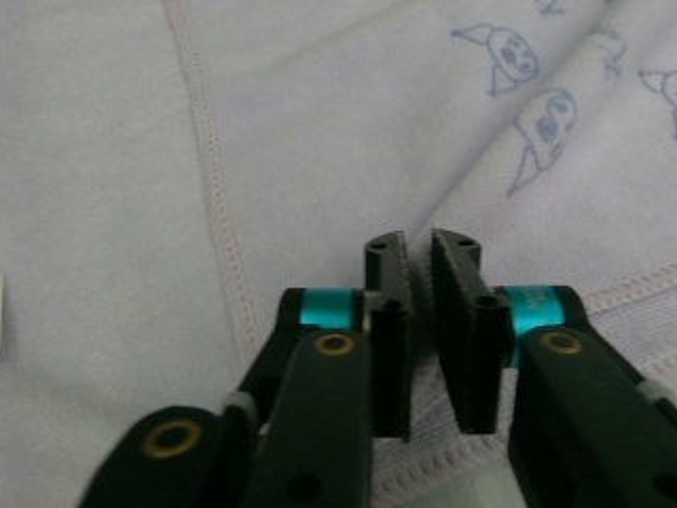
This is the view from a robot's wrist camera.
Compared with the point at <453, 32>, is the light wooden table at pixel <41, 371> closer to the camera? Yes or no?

not in this picture

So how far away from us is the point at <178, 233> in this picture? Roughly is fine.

about 13 centimetres

